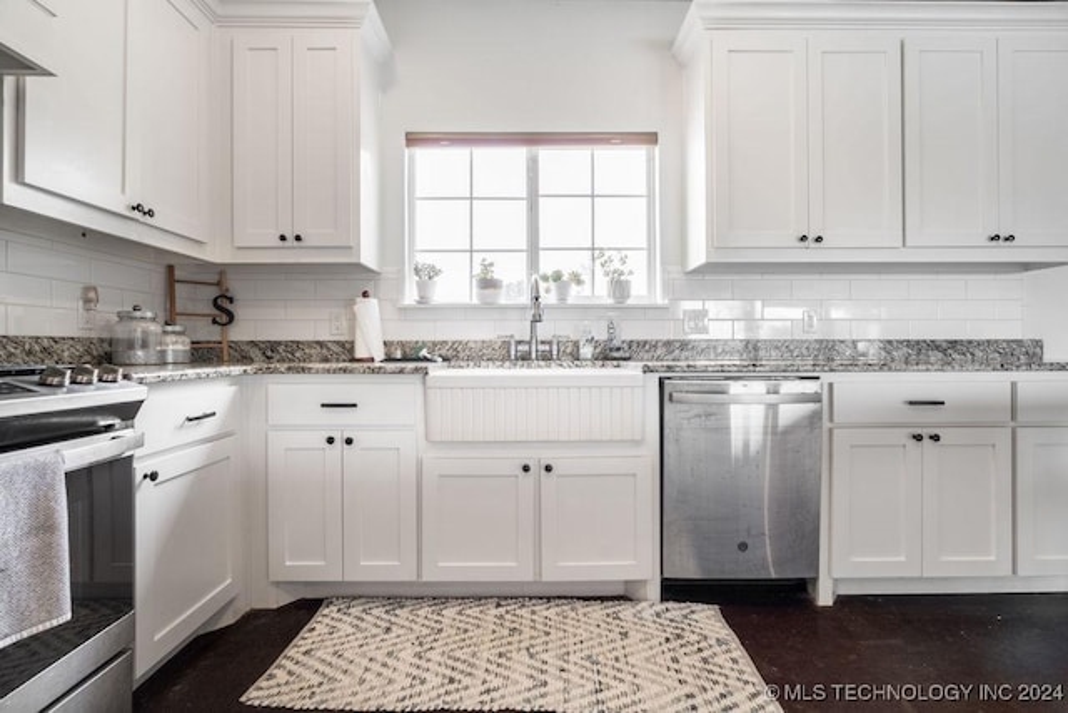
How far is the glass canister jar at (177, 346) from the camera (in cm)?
220.6
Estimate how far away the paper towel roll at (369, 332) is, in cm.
249.0
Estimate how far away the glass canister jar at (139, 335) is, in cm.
205.1
